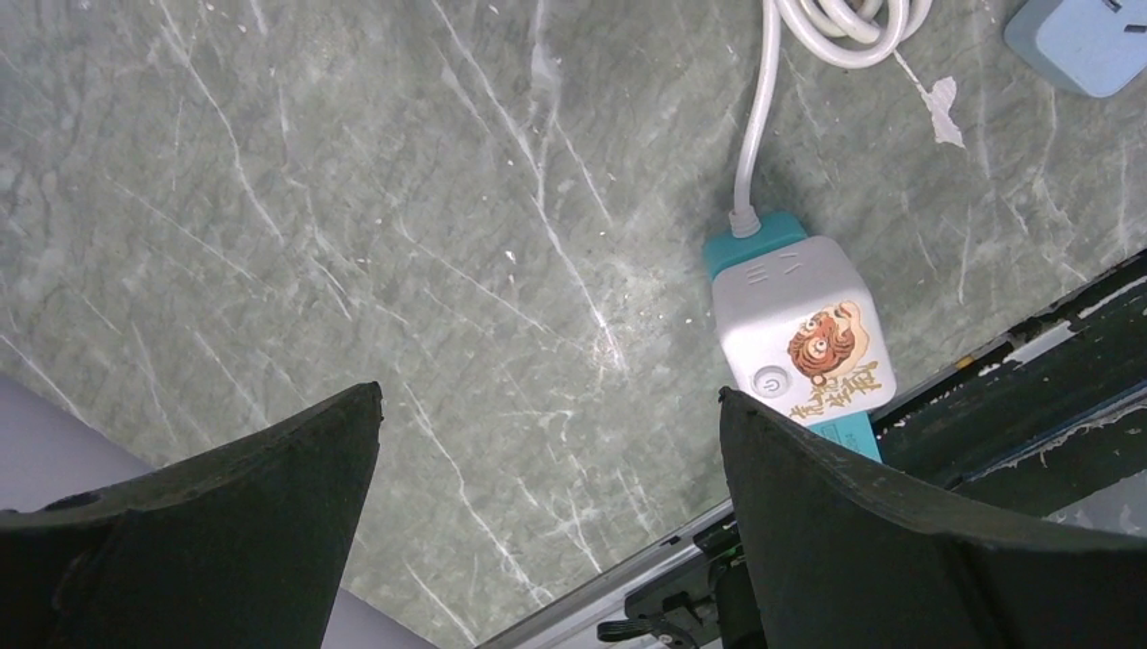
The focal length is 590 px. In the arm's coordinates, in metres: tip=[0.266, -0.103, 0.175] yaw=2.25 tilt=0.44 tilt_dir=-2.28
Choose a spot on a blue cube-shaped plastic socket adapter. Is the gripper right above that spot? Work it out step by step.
Blue cube-shaped plastic socket adapter: at (1077, 39)
Going straight down, the gripper lands at: (589, 219)
Gap right in the image ≈ 0.185 m
Gap up in the image ≈ 0.084 m
Image right, in the arm's axes = (cos(yaw), sin(yaw)) = (cos(2.25), sin(2.25)) = (-0.628, 0.778)
Image up, in the arm's axes = (-sin(yaw), cos(yaw)) = (-0.778, -0.628)
Move = gap right × image right + gap up × image up = 0.185 × (-0.628, 0.778) + 0.084 × (-0.778, -0.628) = (-0.182, 0.091) m
Goal = tip + move = (0.266, -0.103) + (-0.182, 0.091) = (0.084, -0.012) m
Length of the move = √((-0.182)² + 0.091²) = 0.203 m
Lined up (within 0.02 m)? 0.203 ≥ 0.02, so no
